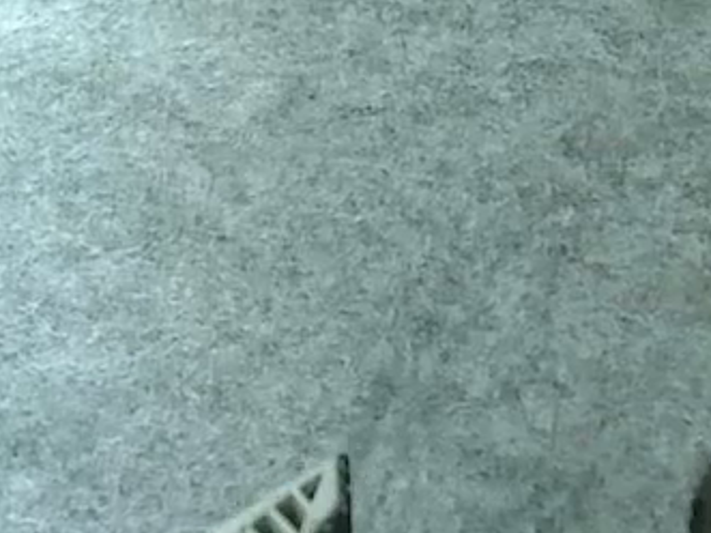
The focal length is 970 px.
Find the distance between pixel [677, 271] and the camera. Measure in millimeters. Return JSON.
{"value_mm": 217}
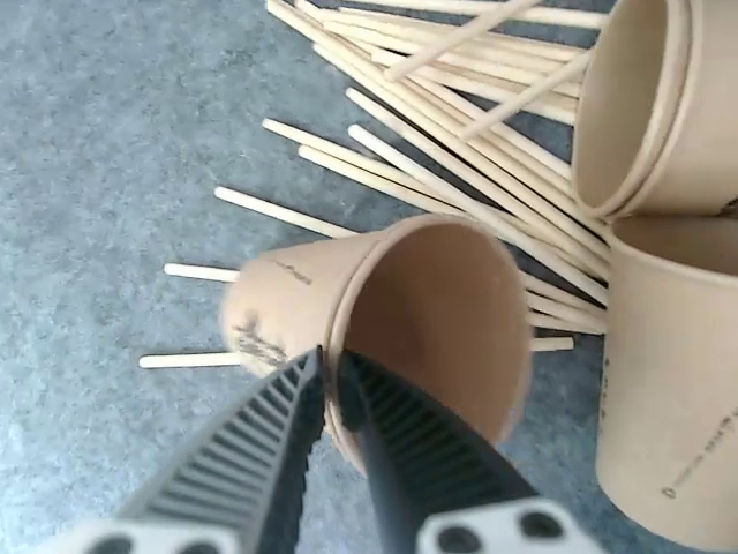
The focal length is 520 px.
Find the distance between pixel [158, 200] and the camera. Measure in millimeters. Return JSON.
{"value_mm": 256}
